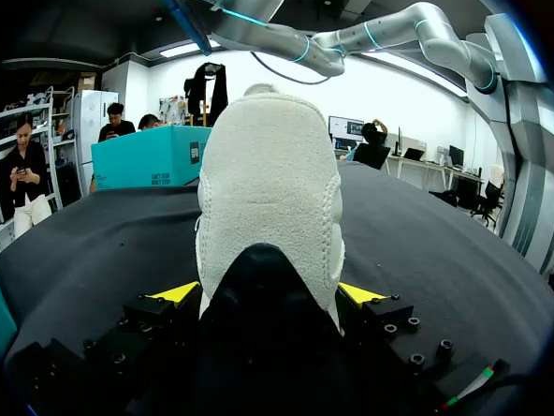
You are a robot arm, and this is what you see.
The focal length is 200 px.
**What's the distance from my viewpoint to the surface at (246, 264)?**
6.9 cm

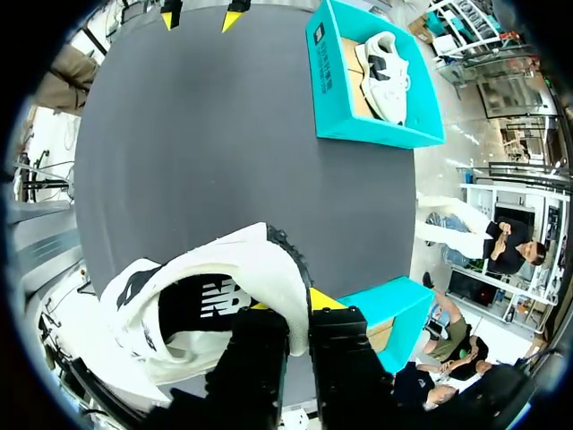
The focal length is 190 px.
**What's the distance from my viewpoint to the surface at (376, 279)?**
49.4 cm

